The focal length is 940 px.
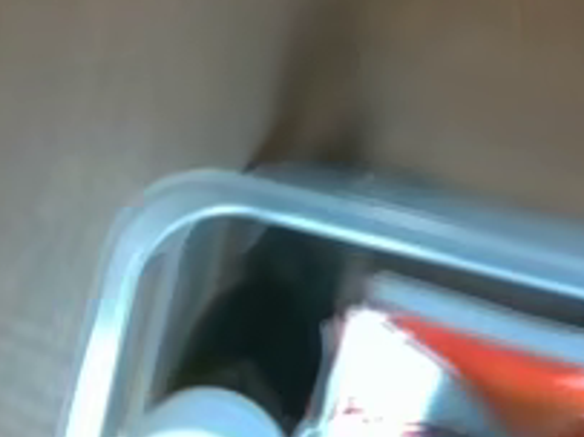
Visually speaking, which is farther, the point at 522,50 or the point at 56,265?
the point at 56,265

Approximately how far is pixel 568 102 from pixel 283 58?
0.258 ft

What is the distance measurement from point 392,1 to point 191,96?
6.1cm

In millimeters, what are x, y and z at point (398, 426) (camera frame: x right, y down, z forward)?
(26, 51, 231)

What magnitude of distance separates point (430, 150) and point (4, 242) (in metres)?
0.124

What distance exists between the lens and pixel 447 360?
228 millimetres

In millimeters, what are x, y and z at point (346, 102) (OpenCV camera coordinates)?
(15, -32, 256)

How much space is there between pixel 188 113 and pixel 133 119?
0.015 m

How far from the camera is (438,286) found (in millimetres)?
231

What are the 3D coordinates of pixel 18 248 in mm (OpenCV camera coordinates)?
(-78, 8, 271)

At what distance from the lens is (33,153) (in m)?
0.265

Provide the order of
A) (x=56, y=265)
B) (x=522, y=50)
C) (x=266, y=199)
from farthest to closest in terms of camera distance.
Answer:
(x=56, y=265), (x=522, y=50), (x=266, y=199)

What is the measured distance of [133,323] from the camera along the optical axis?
0.167m

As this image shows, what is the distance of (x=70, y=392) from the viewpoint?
27.9 centimetres

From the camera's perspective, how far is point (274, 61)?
0.255 metres

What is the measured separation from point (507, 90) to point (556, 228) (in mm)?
41

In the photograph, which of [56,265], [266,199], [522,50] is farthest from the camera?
[56,265]

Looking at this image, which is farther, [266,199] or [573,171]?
[573,171]

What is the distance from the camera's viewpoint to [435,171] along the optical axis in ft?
0.846

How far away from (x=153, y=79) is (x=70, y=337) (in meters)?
0.079

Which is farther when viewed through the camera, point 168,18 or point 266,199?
point 168,18

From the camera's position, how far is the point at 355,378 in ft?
0.751

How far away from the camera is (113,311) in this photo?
0.543 ft
